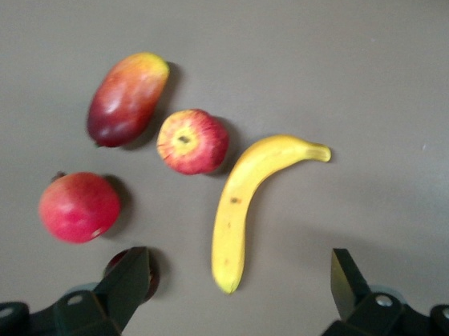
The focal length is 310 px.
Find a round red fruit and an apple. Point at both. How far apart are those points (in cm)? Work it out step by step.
Round red fruit: at (78, 206), depth ≈ 32.5 cm
Apple: at (192, 141), depth ≈ 30.7 cm
Offset across the image ≈ 14.3 cm
Depth offset = 32.5 - 30.7 = 1.8 cm
Total distance = √(offset across the image² + depth offset²) = √(14.3² + 1.8²) = 14.4 cm
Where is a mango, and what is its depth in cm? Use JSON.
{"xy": [126, 98], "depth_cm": 33.1}
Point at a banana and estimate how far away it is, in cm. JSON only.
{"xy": [240, 201], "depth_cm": 32.3}
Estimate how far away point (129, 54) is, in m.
0.389
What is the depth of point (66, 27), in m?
0.405
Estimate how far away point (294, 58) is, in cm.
35.5
